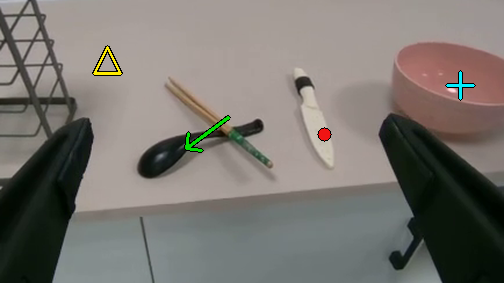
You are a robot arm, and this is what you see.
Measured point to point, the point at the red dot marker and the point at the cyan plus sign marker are 8.5 inches apart.
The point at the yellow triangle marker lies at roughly 23.2 inches from the camera.
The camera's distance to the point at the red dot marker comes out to 18.5 inches.
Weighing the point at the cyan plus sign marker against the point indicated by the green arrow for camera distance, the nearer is the point indicated by the green arrow.
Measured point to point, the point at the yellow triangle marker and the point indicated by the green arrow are 10.8 inches apart.
